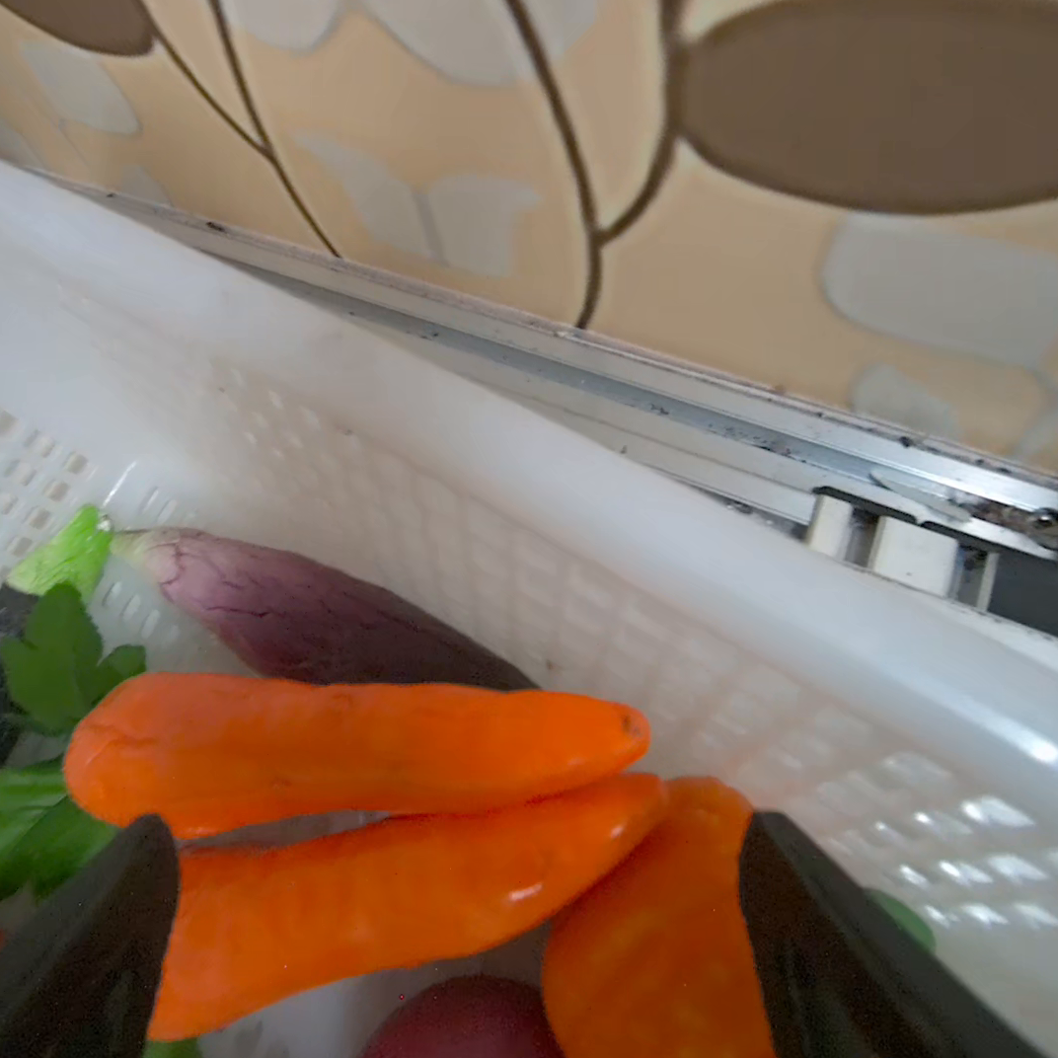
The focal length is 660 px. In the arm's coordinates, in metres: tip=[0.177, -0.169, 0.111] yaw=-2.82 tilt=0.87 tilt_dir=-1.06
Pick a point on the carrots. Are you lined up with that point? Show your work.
Carrots: pixel (361, 748)
Going straight down, the gripper lands at: (492, 828)
Gap right in the picture ~ -0.023 m
Gap up in the picture ~ 0.013 m
Picture right, in the arm's axes = (cos(yaw), sin(yaw)) = (cos(-2.82), sin(-2.82)) = (-0.949, -0.316)
Picture up, in the arm's axes = (-sin(yaw), cos(yaw)) = (0.316, -0.949)
Move = gap right * picture right + gap up * picture up = -0.023 * (-0.949, -0.316) + 0.013 * (0.316, -0.949) = (0.026, -0.005) m
New position = tip + move = (0.177, -0.169) + (0.026, -0.005) = (0.203, -0.174) m
Length of the move = sqrt(0.026**2 + (-0.005)**2) = 0.026 m
Lined up (within 0.02 m)? 0.026 >= 0.02, so no
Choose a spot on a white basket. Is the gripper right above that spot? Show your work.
White basket: pixel (105, 235)
Going straight down, the gripper lands at: (492, 828)
Gap right in the picture ~ -0.073 m
Gap up in the picture ~ 0.107 m
Picture right, in the arm's axes = (cos(yaw), sin(yaw)) = (cos(-2.82), sin(-2.82)) = (-0.949, -0.316)
Picture up, in the arm's axes = (-sin(yaw), cos(yaw)) = (0.316, -0.949)
Move = gap right * picture right + gap up * picture up = -0.073 * (-0.949, -0.316) + 0.107 * (0.316, -0.949) = (0.103, -0.078) m
New position = tip + move = (0.177, -0.169) + (0.103, -0.078) = (0.280, -0.247) m
Length of the move = sqrt(0.103**2 + (-0.078)**2) = 0.129 m
Lined up (within 0.02 m)? 0.129 >= 0.02, so no
